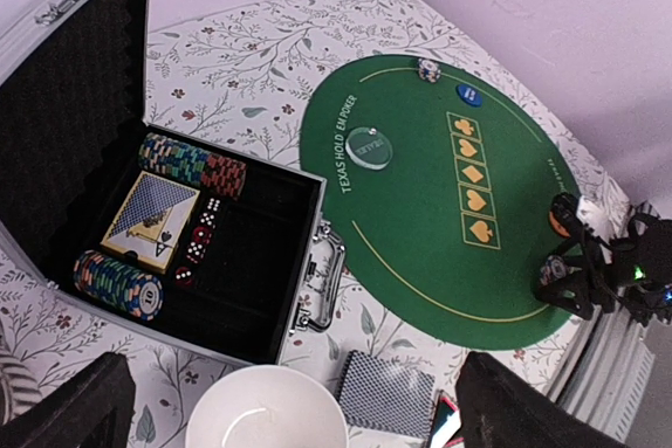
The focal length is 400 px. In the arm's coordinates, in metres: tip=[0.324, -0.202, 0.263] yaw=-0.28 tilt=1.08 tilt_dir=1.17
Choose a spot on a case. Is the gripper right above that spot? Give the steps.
Case: at (35, 136)
Going straight down, the gripper lands at: (232, 409)
Gap right in the picture ≈ -0.151 m
Gap up in the picture ≈ 0.137 m
Picture right, in the arm's axes = (cos(yaw), sin(yaw)) = (cos(-0.28), sin(-0.28)) = (0.961, -0.276)
Picture up, in the arm's axes = (-sin(yaw), cos(yaw)) = (0.276, 0.961)
Move = gap right * picture right + gap up * picture up = -0.151 * (0.961, -0.276) + 0.137 * (0.276, 0.961) = (-0.107, 0.173) m
New position = tip + move = (0.324, -0.202) + (-0.107, 0.173) = (0.217, -0.029) m
Distance to move = sqrt((-0.107)^2 + 0.173^2) = 0.203 m
Lined up (within 0.02 m)? 0.203 >= 0.02, so no
